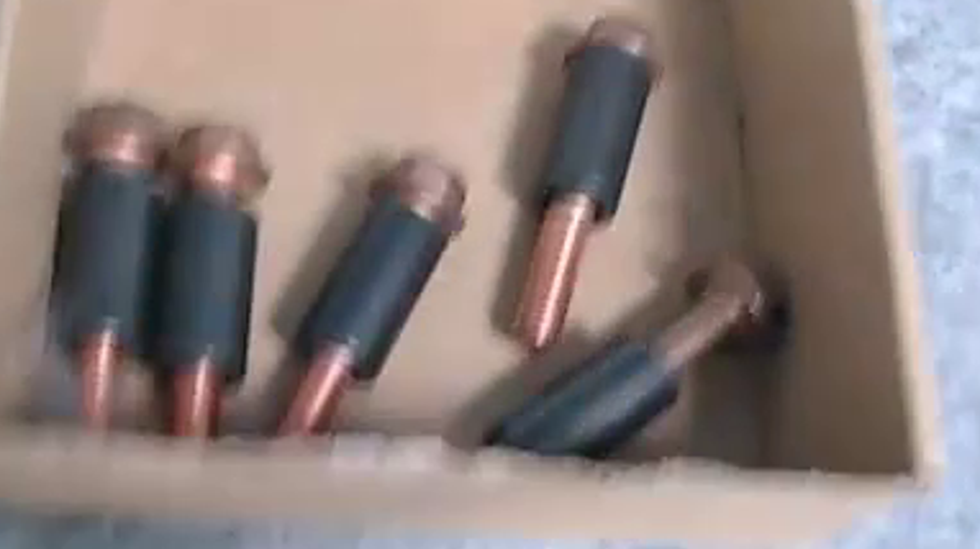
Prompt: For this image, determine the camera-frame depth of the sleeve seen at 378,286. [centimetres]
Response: 21cm

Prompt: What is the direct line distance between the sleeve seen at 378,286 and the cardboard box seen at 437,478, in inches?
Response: 2in

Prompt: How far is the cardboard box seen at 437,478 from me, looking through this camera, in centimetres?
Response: 18cm

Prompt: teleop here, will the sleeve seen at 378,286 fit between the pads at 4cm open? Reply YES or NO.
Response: YES

